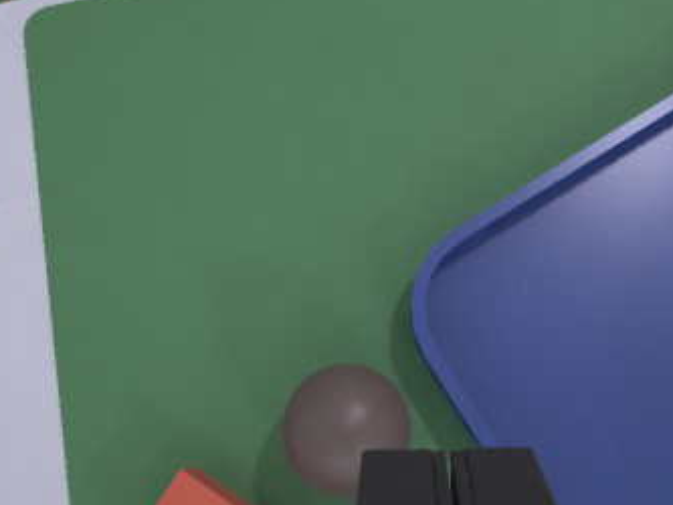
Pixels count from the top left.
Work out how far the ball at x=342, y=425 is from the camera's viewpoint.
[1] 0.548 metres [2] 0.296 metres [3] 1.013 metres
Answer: 2
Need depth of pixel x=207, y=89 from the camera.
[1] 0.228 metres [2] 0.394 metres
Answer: 2
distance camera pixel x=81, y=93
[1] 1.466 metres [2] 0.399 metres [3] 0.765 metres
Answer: 2
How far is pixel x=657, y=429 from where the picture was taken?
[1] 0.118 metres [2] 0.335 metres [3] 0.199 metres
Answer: 2
